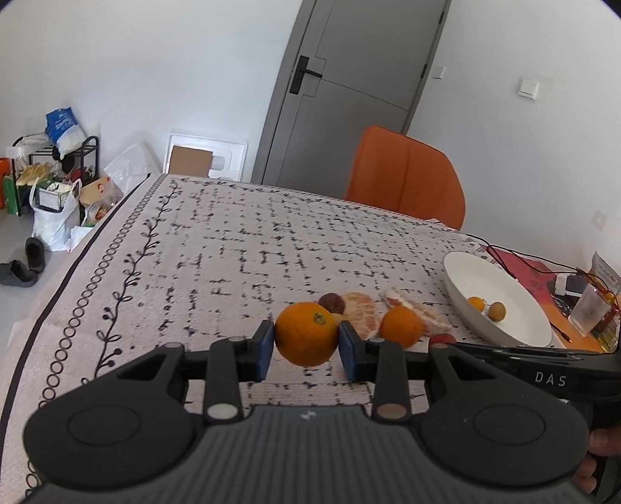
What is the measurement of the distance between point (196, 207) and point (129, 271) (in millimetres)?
162

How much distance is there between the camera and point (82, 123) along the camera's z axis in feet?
3.985

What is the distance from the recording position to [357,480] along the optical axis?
4.0 centimetres

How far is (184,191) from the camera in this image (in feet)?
1.311

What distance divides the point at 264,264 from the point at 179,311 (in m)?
0.112

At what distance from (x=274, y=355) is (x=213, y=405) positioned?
0.157 m

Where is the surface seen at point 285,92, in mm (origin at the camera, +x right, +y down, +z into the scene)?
(-129, -940, 1431)

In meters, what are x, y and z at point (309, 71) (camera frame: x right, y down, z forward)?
(0.010, -1.054, 1.384)

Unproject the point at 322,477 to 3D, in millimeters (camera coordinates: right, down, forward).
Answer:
(3, 39, 41)

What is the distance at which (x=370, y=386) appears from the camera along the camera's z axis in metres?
0.212

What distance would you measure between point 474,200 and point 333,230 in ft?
3.556

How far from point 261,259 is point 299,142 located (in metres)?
1.485

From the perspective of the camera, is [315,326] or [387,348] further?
[315,326]

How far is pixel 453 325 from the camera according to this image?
311mm

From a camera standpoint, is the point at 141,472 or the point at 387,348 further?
the point at 387,348

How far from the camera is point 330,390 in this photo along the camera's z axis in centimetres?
20.1

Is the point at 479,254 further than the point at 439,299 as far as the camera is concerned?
Yes

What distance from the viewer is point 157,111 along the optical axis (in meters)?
1.333

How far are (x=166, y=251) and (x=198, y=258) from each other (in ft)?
0.121

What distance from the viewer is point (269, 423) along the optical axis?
0.055 m

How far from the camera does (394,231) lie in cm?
48.3

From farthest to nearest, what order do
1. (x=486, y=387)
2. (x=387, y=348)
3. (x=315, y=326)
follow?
(x=315, y=326) → (x=387, y=348) → (x=486, y=387)

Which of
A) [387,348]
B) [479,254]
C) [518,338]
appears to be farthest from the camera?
[479,254]
